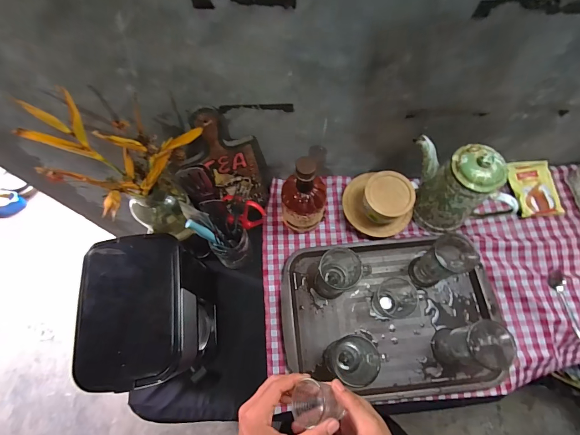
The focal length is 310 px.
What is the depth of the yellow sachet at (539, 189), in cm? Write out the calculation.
Edge pixels: (524, 161), (543, 216)
True size ≈ 13.0 cm
Size in pixels = √((543 − 524)² + (216 − 161)²) = 58 px
Depth = focal length × true size / size in pixels = 310 × 13.0 / 58 = 69.5 cm
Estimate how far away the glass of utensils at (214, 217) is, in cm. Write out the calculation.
Edge pixels: (177, 171), (257, 226)
True size ≈ 17.6 cm
Size in pixels = √((257 − 177)² + (226 − 171)²) = 97 px
Depth = focal length × true size / size in pixels = 310 × 17.6 / 97 = 56.2 cm
